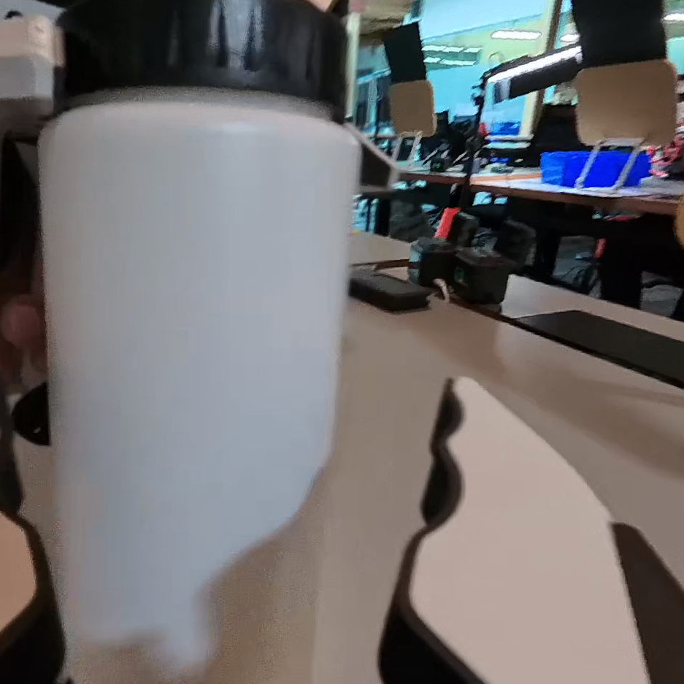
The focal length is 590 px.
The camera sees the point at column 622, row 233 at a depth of 209 centimetres.
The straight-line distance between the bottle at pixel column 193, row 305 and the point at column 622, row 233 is 218 centimetres.
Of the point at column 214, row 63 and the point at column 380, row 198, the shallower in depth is the point at column 214, row 63.
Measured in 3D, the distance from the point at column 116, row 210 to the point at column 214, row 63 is 3 centimetres.
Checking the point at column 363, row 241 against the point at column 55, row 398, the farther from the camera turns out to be the point at column 363, row 241.
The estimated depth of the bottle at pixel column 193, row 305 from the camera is 11 centimetres.
